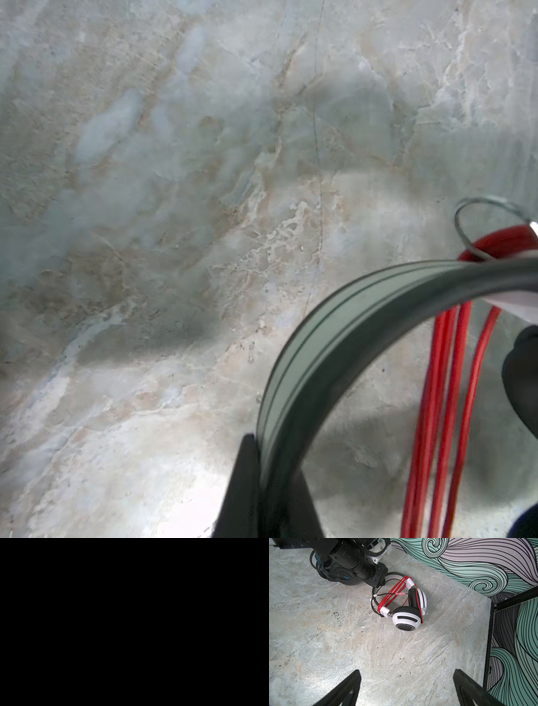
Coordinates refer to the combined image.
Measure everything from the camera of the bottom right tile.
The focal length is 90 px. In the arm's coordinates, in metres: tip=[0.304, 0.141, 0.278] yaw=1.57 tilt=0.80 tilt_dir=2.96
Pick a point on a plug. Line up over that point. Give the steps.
Plug: pixel (399, 593)
Spot straight below the gripper: (392, 658)
Gap right in the image ≈ 0.013 m
Gap up in the image ≈ 0.209 m
Image right, in the arm's axes = (cos(yaw), sin(yaw)) = (cos(1.57), sin(1.57)) = (0.001, 1.000)
Image up, in the arm's axes = (-sin(yaw), cos(yaw)) = (-1.000, 0.001)
Move = gap right × image right + gap up × image up = 0.013 × (0.001, 1.000) + 0.209 × (-1.000, 0.001) = (-0.209, 0.013) m
Target = tip + move = (0.304, 0.141) + (-0.209, 0.013) = (0.095, 0.154) m
Length of the move = √((-0.209)² + 0.013²) = 0.209 m
Lined up already (within 0.02 m)? 0.209 ≥ 0.02, so no
